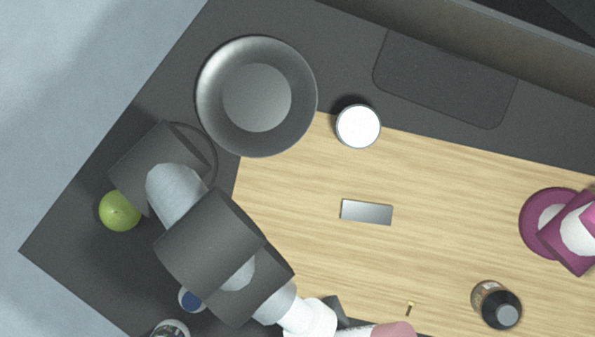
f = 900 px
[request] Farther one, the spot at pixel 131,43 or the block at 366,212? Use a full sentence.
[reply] For the spot at pixel 131,43 versus the block at 366,212, the deeper object is the spot at pixel 131,43.
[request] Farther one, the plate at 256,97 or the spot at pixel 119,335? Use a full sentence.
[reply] For the plate at 256,97 versus the spot at pixel 119,335, the deeper object is the spot at pixel 119,335.
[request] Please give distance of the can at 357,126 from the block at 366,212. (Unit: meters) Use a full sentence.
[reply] Between the can at 357,126 and the block at 366,212, the distance is 0.16 meters.
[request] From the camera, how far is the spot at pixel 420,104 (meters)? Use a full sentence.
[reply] The spot at pixel 420,104 appears at a camera distance of 1.42 meters.
